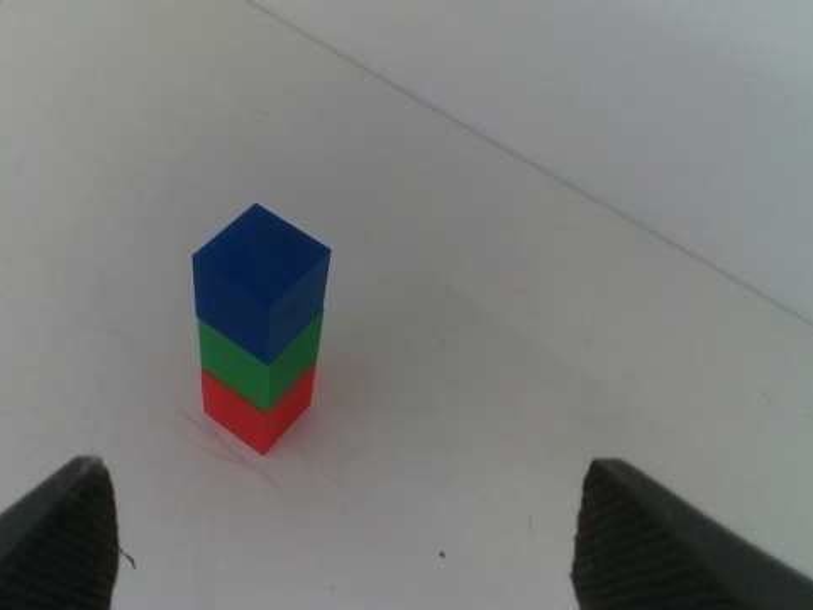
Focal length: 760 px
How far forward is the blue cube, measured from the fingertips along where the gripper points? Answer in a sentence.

The axial distance from the jaws to the blue cube is 9.9 inches.

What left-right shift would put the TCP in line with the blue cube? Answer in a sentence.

The TCP must translate sideways to align with the blue cube, by 1.1 inches left.

